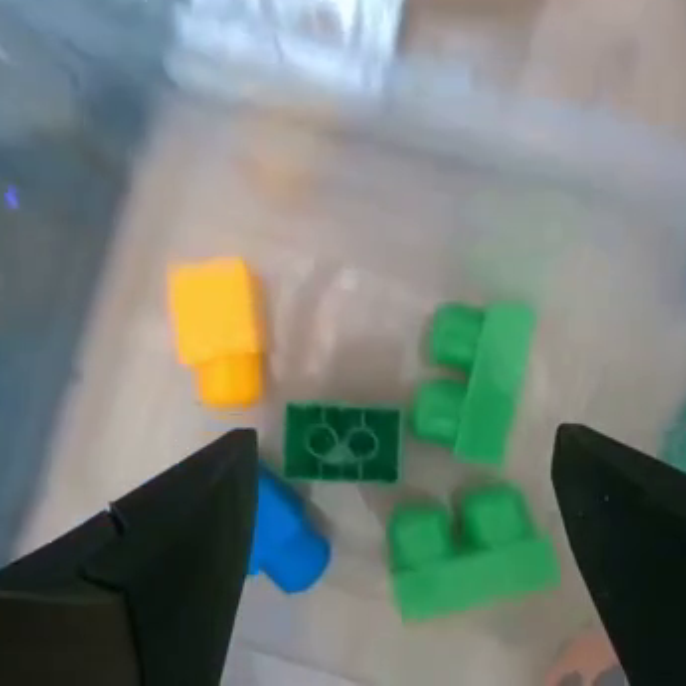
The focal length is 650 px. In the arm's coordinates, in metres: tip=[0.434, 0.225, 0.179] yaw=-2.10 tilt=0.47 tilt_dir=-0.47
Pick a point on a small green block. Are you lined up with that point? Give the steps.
Small green block: pixel (343, 444)
Spot straight below the gripper: (383, 426)
Offset right in the image ≈ -0.016 m
Offset up in the image ≈ -0.007 m
Image right, in the arm's axes = (cos(yaw), sin(yaw)) = (cos(-2.10), sin(-2.10)) = (-0.505, -0.863)
Image up, in the arm's axes = (-sin(yaw), cos(yaw)) = (0.863, -0.505)
Move = offset right * image right + offset up * image up = -0.016 * (-0.505, -0.863) + (-0.007) * (0.863, -0.505) = (0.002, 0.017) m
Target = tip + move = (0.434, 0.225) + (0.002, 0.017) = (0.436, 0.242) m
Length of the move = sqrt(0.002^2 + 0.017^2) = 0.017 m
Lined up (within 0.02 m)? 0.017 < 0.02, so yes
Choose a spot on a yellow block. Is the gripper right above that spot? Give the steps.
Yellow block: pixel (217, 329)
Spot straight below the gripper: (383, 426)
Offset right in the image ≈ -0.064 m
Offset up in the image ≈ 0.038 m
Image right, in the arm's axes = (cos(yaw), sin(yaw)) = (cos(-2.10), sin(-2.10)) = (-0.505, -0.863)
Image up, in the arm's axes = (-sin(yaw), cos(yaw)) = (0.863, -0.505)
Move = offset right * image right + offset up * image up = -0.064 * (-0.505, -0.863) + 0.038 * (0.863, -0.505) = (0.065, 0.036) m
Target = tip + move = (0.434, 0.225) + (0.065, 0.036) = (0.499, 0.261) m
Length of the move = sqrt(0.065^2 + 0.036^2) = 0.074 m
Lined up (within 0.02 m)? 0.074 >= 0.02, so no
